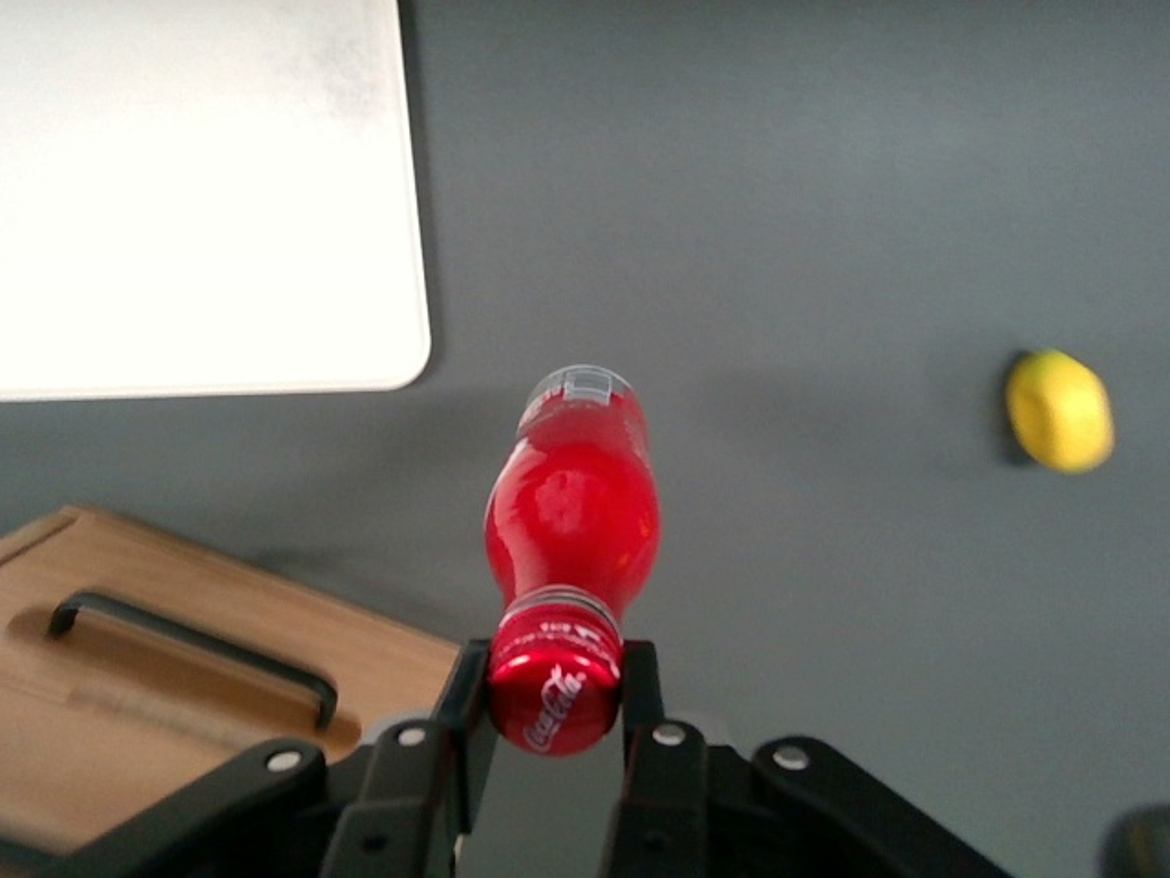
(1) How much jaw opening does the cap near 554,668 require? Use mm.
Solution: 25mm
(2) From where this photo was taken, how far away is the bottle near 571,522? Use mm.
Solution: 180mm
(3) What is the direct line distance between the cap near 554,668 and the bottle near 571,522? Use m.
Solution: 0.051m
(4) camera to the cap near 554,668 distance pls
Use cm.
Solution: 13.4cm
